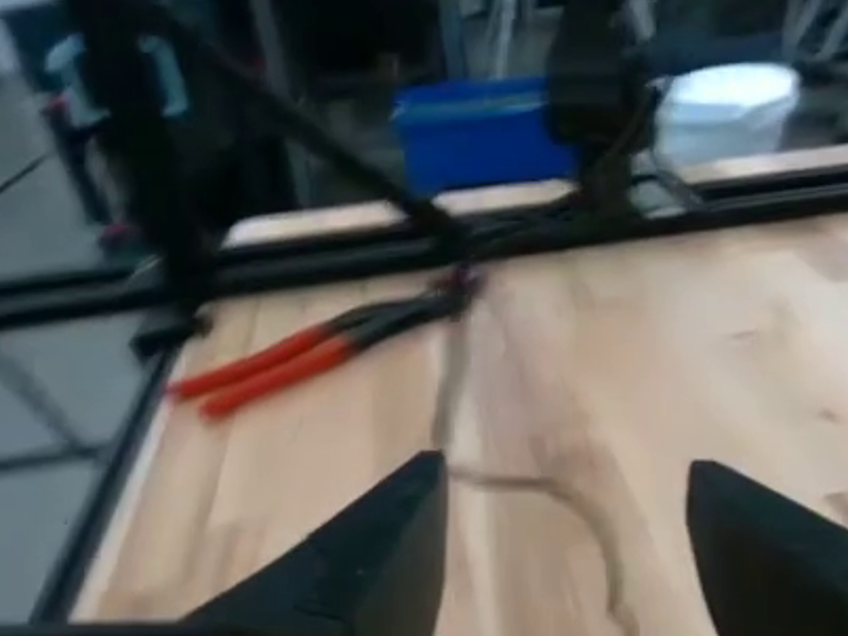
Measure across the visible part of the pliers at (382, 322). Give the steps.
Physical size ~ 21.7 cm
Edges: (208, 396), (480, 282)
Apparent size = sqrt((480 - 208)**2 + (396 - 282)**2) = 295 px
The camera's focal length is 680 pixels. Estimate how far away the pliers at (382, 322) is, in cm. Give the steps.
Distance = focal length * physical size / apparent size = 680 * 21.7 / 295 = 50.0 cm
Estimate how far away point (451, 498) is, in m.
0.36
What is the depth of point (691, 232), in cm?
61.0
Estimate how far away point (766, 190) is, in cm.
65.4
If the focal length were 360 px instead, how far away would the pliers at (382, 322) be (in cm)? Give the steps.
Distance = focal length * physical size / apparent size = 360 * 21.7 / 295 = 26.5 cm
